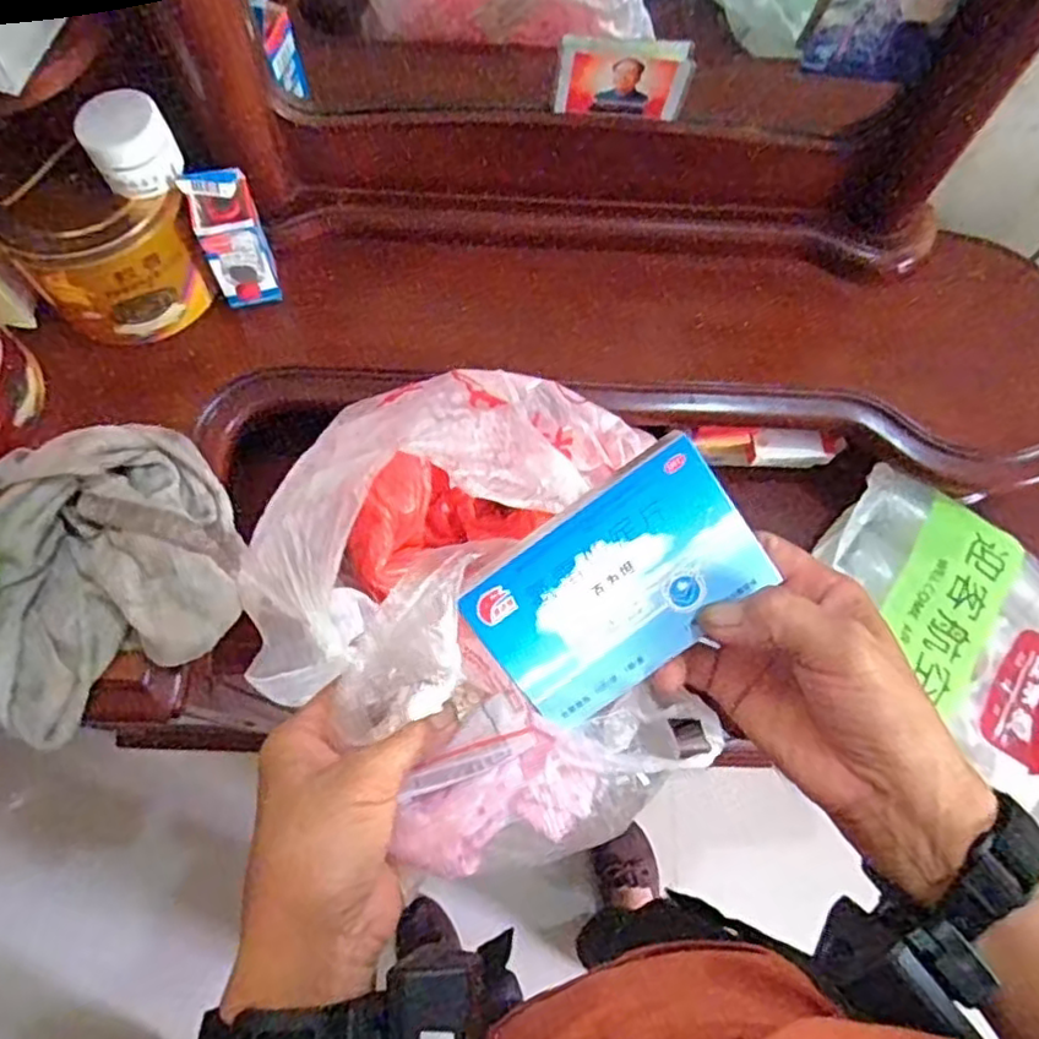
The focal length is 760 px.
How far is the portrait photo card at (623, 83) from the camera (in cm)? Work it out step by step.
Edges: (557, 72), (689, 82)
Real span ≈ 9.3 cm
Apparent span = sqrt((689 - 557)^2 + (82 - 72)^2) = 132 px
Depth = focal length * real span / apparent span = 760 * 9.3 / 132 = 53.5 cm
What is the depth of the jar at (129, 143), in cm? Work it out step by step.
Edges: (95, 95), (164, 195)
Real span ≈ 8.1 cm
Apparent span = sqrt((164 - 95)^2 + (195 - 95)^2) = 121 px
Depth = focal length * real span / apparent span = 760 * 8.1 / 121 = 50.9 cm
